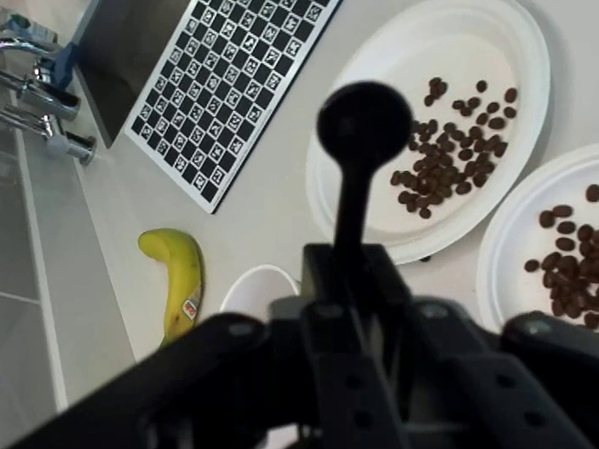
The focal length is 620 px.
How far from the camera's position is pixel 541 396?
0.325ft

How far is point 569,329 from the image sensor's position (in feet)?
0.415

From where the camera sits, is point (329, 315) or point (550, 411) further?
point (329, 315)

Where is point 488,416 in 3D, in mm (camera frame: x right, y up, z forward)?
(27, -27, 93)

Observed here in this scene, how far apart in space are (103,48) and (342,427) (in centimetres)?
148.5

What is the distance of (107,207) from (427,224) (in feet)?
1.930

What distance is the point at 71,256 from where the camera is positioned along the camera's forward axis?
82.6cm

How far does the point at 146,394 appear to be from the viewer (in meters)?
0.098

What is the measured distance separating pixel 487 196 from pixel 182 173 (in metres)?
0.391

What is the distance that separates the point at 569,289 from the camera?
1.232 feet

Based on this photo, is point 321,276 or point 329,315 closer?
point 329,315

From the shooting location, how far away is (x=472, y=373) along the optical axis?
10.3 cm

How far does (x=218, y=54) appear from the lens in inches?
27.86

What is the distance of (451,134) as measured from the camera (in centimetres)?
47.5

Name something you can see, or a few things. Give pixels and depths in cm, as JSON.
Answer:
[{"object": "black ladle", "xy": [365, 125], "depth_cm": 14.5}]

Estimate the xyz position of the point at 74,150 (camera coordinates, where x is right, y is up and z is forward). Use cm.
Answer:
(-38.0, 12.6, 102.1)

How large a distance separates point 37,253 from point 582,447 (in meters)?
0.805

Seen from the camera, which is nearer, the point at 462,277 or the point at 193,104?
the point at 462,277
